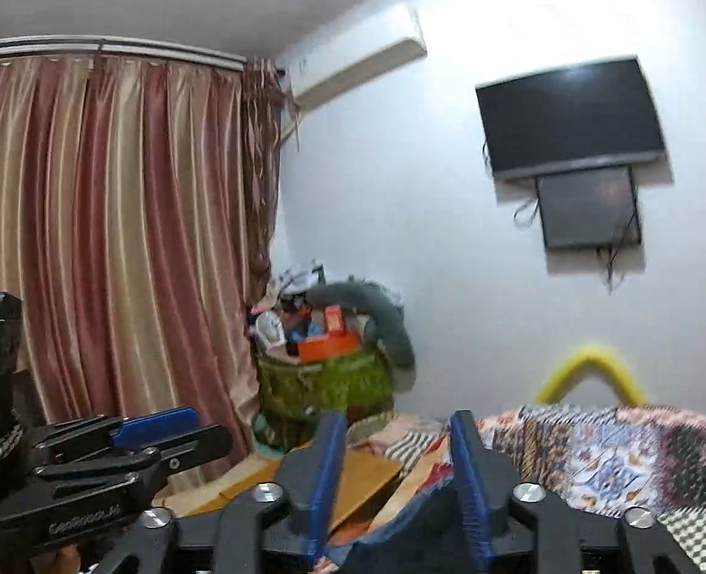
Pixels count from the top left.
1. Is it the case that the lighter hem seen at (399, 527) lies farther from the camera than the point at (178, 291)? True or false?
false
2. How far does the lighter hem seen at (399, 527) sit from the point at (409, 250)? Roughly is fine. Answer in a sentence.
The vector from the point at (409, 250) to the lighter hem seen at (399, 527) has a length of 140 centimetres.
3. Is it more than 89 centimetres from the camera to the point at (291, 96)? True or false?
true
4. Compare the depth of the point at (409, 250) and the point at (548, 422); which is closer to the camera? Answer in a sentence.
Of the two, the point at (409, 250) and the point at (548, 422), the one nearest the camera is the point at (548, 422).
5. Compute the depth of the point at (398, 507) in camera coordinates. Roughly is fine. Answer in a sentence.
The camera's distance to the point at (398, 507) comes out to 64 centimetres.
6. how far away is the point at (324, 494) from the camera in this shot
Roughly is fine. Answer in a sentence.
The scene depth at the point at (324, 494) is 8 centimetres.
